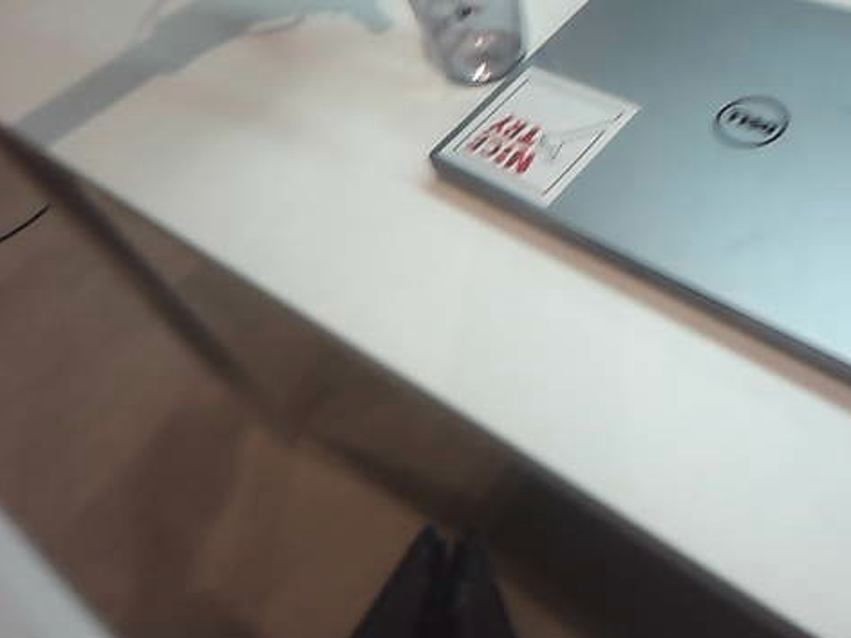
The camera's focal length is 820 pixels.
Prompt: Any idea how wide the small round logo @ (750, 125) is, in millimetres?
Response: It measures about 41 millimetres.

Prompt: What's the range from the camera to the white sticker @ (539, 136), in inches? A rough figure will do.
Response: It's roughly 20 inches from the lens.

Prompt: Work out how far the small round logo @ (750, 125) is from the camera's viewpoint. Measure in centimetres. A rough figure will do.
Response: That's 47 centimetres.

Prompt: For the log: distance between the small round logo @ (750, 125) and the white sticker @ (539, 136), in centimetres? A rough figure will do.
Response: Straight line: 12 centimetres.

